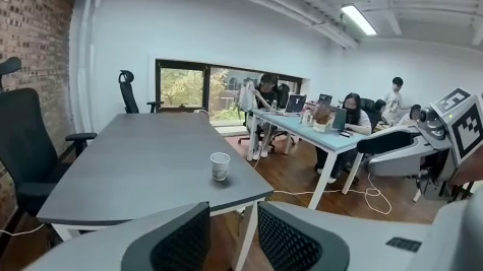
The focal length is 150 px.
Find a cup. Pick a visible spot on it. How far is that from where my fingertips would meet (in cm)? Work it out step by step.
Where the fingertips would meet: at (244, 197), depth ≈ 11.0 cm
Cup: at (222, 174), depth ≈ 52.9 cm
Forward = object depth − fingertip depth = 52.9 − 11.0 = 41.9 cm
Right of the fingertips ≈ -5.1 cm
Down from the fingertips ≈ 11.4 cm
Distance = √(forward² + right² + down²) = √(41.9² + (-5.1)² + 11.4²) = 43.7 cm
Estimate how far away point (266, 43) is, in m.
2.736
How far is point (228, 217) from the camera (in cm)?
116.3
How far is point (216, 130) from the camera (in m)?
1.058
